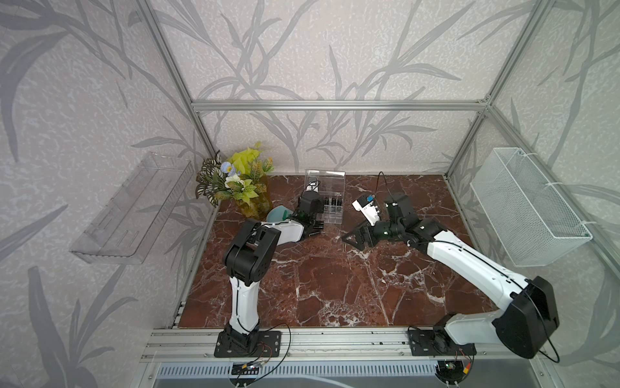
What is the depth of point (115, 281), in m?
0.650
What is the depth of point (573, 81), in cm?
65.4
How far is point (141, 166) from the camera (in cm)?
73.2
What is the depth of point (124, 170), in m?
0.676
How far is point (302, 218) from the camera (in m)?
0.804
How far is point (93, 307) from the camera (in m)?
0.586
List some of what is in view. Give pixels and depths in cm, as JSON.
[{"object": "clear acrylic lipstick organizer", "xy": [331, 189], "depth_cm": 117.4}, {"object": "aluminium front rail frame", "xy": [348, 358], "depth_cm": 73.7}, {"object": "white wire mesh basket", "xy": [542, 232], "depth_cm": 60.4}, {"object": "artificial flower plant vase", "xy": [241, 177], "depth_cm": 90.5}]
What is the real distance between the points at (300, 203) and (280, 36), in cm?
56.3
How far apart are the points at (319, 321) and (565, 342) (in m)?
0.718
